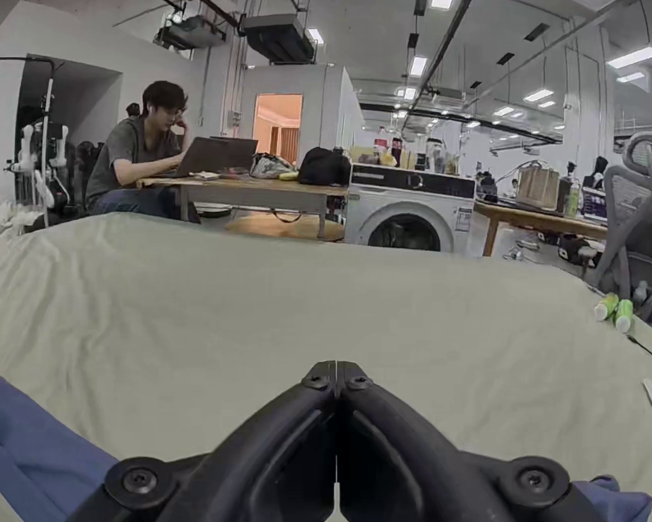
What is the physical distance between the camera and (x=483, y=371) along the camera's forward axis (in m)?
0.35

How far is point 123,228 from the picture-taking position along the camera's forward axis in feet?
2.80

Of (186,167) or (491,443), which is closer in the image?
(491,443)

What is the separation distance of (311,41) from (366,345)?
22.300ft

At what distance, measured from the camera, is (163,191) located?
4.340 ft

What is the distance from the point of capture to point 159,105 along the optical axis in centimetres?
116.4

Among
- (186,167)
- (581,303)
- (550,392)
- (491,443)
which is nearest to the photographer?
(491,443)

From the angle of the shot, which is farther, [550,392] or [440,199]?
[440,199]

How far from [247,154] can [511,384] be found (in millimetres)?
1571

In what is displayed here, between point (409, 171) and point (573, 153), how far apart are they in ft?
19.62

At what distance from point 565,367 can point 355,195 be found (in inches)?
41.57

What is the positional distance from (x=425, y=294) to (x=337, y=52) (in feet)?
25.86

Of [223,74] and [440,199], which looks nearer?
[440,199]

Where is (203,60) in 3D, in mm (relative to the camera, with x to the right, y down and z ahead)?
(-2685, -4240, 4752)

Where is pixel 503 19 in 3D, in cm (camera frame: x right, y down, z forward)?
(417.5, -559.5, 413.1)

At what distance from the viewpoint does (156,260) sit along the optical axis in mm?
632

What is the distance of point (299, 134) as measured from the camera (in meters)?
5.76

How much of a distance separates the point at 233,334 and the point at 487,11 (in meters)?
7.75

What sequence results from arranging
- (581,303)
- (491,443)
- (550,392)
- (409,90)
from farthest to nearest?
(409,90)
(581,303)
(550,392)
(491,443)

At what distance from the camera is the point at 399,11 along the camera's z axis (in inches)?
195.96

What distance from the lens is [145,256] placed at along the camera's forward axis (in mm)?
648

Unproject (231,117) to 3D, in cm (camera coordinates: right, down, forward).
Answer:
(-209.2, -308.4, 547.9)

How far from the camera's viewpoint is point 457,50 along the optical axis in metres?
5.76
